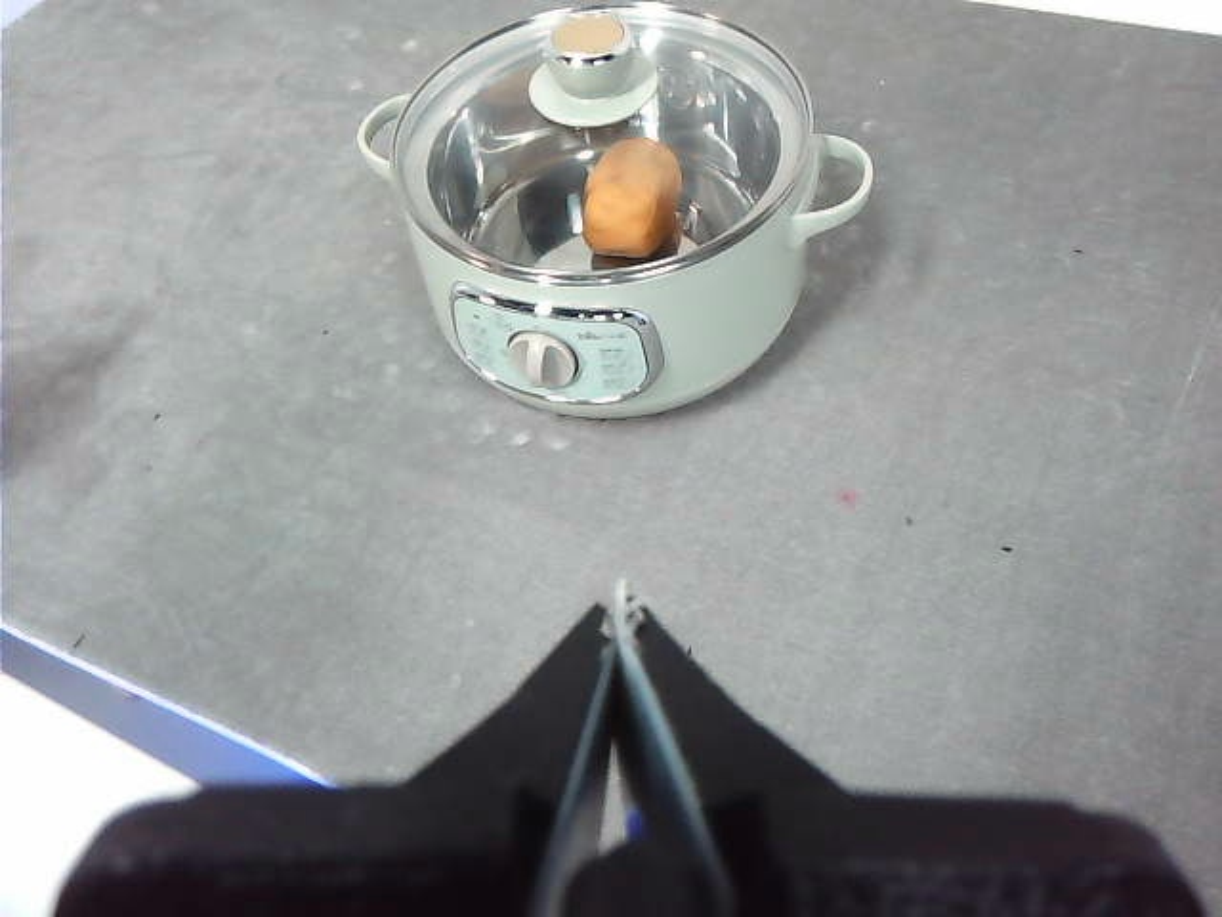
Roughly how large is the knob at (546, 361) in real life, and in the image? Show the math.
Physical span ≈ 3.9 cm
Edge pixels: (518, 333), (568, 383)
Span in the image = √((568 − 518)² + (383 − 333)²) = 71 px
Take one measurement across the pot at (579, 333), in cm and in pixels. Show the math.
Physical span ≈ 24.6 cm
Edge pixels: (438, 319), (801, 82)
Span in the image = √((801 − 438)² + (319 − 82)²) = 434 px
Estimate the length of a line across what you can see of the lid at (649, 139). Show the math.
Physical span ≈ 23.7 cm
Edge pixels: (394, 163), (813, 125)
Span in the image = √((813 − 394)² + (163 − 125)²) = 421 px
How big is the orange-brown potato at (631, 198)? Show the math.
Physical span ≈ 7.4 cm
Edge pixels: (624, 257), (639, 138)
Span in the image = √((639 − 624)² + (257 − 138)²) = 120 px
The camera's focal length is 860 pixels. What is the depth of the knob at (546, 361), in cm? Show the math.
Depth = focal length × physical span ÷ span in the image = 860 × 3.9 ÷ 71 = 47.2 cm
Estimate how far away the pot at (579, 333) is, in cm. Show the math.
Depth = focal length × physical span ÷ span in the image = 860 × 24.6 ÷ 434 = 48.7 cm
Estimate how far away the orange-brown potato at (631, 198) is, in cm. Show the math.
Depth = focal length × physical span ÷ span in the image = 860 × 7.4 ÷ 120 = 53.0 cm
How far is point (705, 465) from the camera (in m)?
0.519
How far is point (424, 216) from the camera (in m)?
0.473
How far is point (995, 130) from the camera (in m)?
0.655
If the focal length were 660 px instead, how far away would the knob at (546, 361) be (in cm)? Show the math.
Depth = focal length × physical span ÷ span in the image = 660 × 3.9 ÷ 71 = 36.3 cm
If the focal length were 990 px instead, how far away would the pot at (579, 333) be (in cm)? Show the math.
Depth = focal length × physical span ÷ span in the image = 990 × 24.6 ÷ 434 = 56.1 cm
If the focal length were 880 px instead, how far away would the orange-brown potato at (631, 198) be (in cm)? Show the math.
Depth = focal length × physical span ÷ span in the image = 880 × 7.4 ÷ 120 = 54.3 cm
